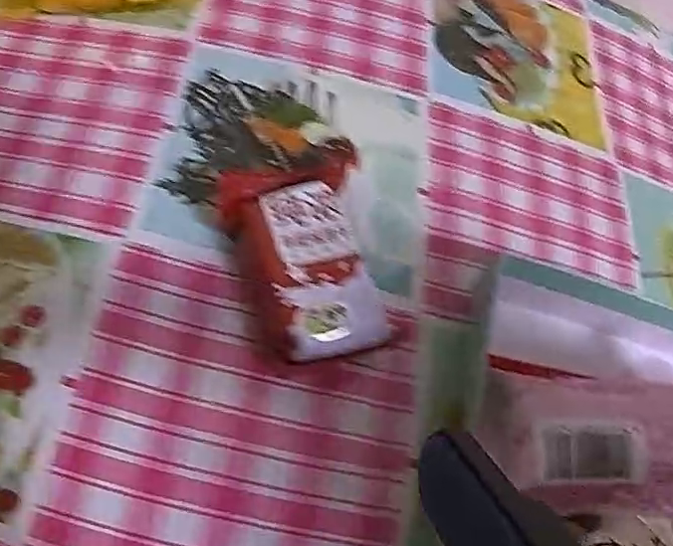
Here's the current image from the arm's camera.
the red snack packet at 309,272 depth estimate: 0.22 m
larger camera distance the tray at 662,316 or the surface at 433,463: the tray at 662,316
the surface at 12,276 camera range: 0.21 m
